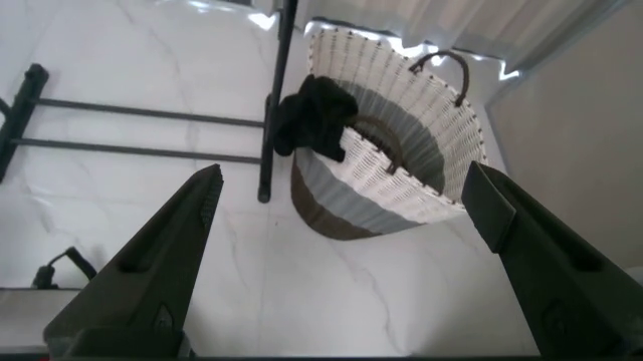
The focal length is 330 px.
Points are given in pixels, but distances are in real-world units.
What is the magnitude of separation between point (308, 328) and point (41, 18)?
1.351 metres

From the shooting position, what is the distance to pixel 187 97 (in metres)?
1.102

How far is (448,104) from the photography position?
30.24 inches

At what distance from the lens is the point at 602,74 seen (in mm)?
1031

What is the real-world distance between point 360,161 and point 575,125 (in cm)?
92.2

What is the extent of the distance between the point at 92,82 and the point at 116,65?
98 mm

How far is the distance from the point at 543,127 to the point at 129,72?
1494mm

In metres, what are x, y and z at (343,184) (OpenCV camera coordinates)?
(0.054, 0.006, 0.726)

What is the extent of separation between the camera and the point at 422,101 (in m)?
0.818

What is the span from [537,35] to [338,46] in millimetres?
1174

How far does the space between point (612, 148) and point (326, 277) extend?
3.147ft

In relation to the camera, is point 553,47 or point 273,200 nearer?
point 273,200

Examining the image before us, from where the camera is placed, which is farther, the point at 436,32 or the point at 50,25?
the point at 436,32

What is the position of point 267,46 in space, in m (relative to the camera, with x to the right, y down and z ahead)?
(-0.203, -0.536, 1.287)

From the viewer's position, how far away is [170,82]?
1.113m

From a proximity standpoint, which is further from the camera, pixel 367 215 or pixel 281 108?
pixel 367 215

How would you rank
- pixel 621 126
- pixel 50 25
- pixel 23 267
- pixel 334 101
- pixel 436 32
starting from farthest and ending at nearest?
pixel 436 32, pixel 50 25, pixel 621 126, pixel 23 267, pixel 334 101

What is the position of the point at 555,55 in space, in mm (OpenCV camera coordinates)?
(884, -472, 1199)

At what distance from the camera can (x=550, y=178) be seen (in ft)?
3.780

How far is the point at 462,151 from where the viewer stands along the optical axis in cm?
75.9

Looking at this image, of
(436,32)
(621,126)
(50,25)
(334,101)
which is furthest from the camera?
(436,32)

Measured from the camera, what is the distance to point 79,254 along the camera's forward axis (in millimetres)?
819

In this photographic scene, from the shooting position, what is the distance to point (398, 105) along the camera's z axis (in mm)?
878
